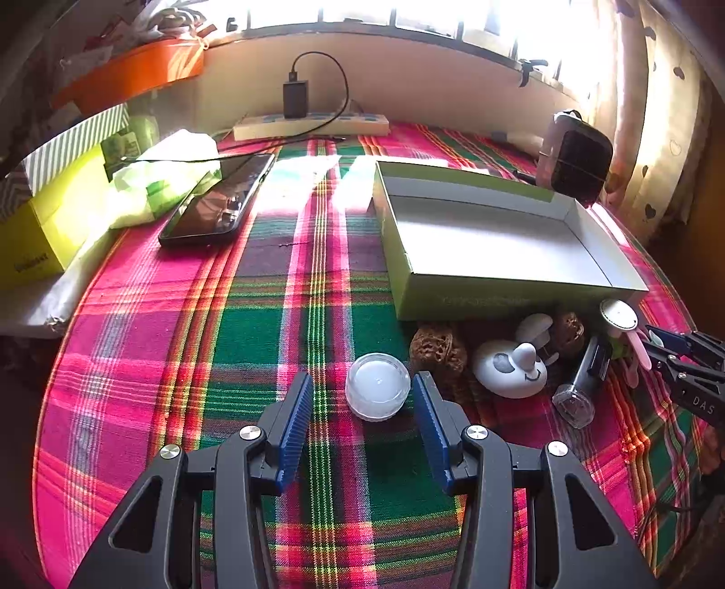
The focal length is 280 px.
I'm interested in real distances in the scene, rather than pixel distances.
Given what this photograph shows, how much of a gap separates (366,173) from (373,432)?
256 mm

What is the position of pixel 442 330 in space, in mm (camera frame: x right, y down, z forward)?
(37, 11, 127)

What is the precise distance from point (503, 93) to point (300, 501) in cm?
71.9

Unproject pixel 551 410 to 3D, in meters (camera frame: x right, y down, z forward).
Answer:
(0.105, 0.057, 0.122)

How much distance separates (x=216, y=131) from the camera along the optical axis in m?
0.430

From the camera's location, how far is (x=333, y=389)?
5.01 inches

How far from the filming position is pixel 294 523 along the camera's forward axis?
8.6 centimetres

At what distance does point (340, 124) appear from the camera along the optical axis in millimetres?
369

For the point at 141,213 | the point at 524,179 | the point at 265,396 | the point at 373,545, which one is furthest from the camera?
the point at 524,179

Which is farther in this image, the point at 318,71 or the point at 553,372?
the point at 318,71

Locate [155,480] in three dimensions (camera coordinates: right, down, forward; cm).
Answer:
(-5.6, 4.7, 4.9)

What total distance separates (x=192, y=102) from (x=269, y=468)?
610mm

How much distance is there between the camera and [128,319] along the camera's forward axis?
5.45 inches

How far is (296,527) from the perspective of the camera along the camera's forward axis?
3.35 inches

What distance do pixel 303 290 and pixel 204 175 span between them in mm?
204

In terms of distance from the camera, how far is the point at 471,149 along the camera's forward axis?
1.342 ft

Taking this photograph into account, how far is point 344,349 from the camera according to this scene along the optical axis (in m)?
0.142

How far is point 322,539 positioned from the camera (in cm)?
8.2

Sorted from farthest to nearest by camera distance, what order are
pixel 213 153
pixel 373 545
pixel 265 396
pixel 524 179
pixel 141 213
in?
1. pixel 524 179
2. pixel 213 153
3. pixel 141 213
4. pixel 265 396
5. pixel 373 545

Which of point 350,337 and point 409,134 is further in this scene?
point 409,134

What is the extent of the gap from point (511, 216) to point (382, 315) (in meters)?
0.193

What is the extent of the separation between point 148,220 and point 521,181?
470 mm

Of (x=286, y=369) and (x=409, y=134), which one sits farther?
(x=409, y=134)
